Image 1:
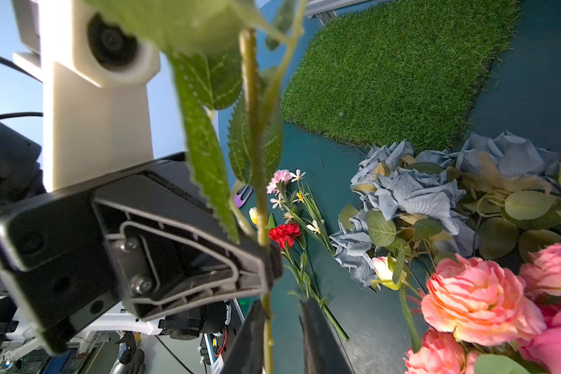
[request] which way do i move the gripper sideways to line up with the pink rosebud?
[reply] Right
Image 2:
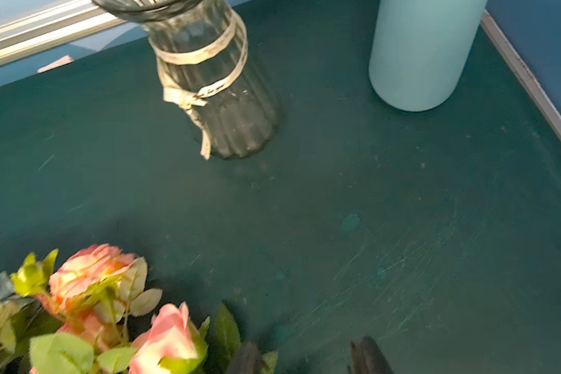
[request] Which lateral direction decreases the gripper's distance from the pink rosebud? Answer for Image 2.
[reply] Left
